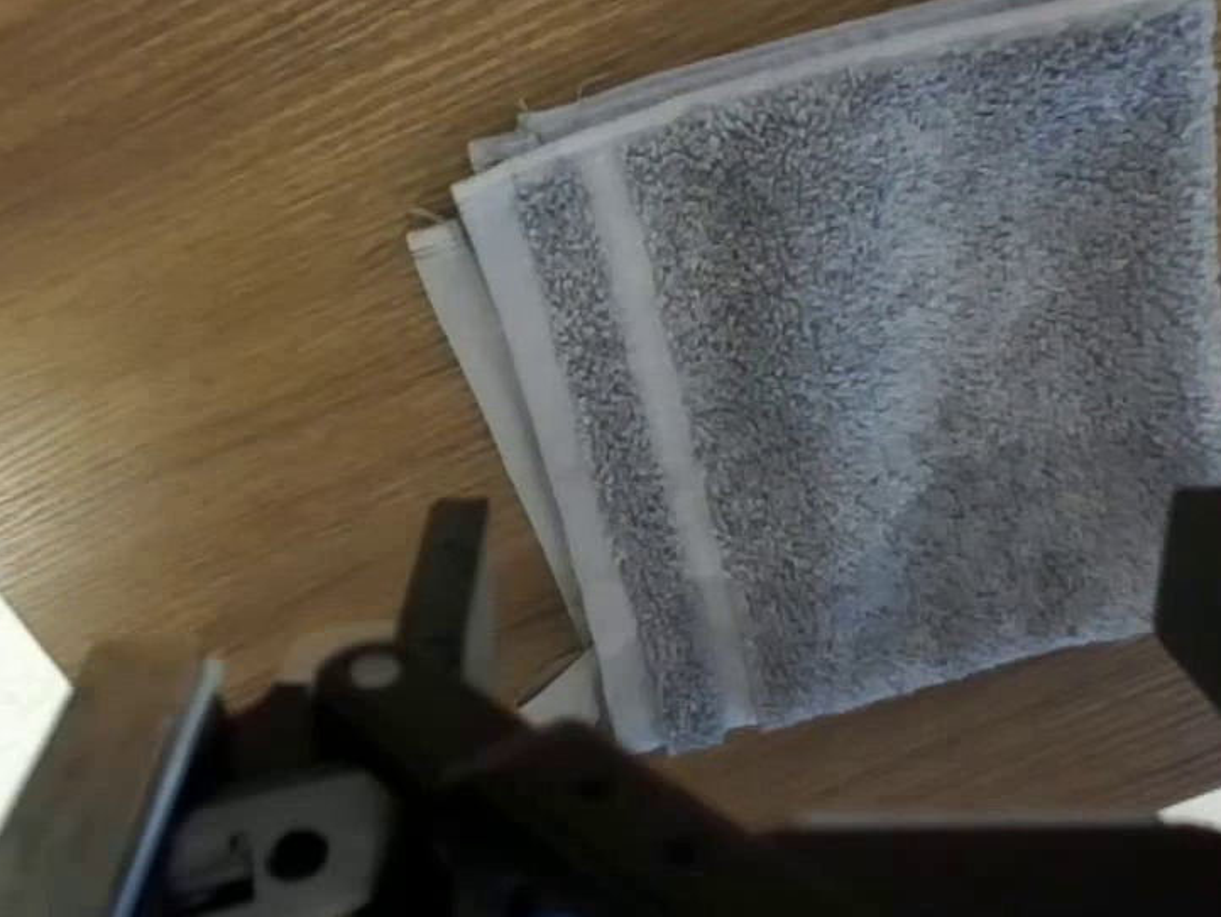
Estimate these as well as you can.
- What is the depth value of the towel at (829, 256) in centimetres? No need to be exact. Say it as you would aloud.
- Twenty-seven centimetres
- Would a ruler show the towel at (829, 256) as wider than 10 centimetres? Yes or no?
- Yes
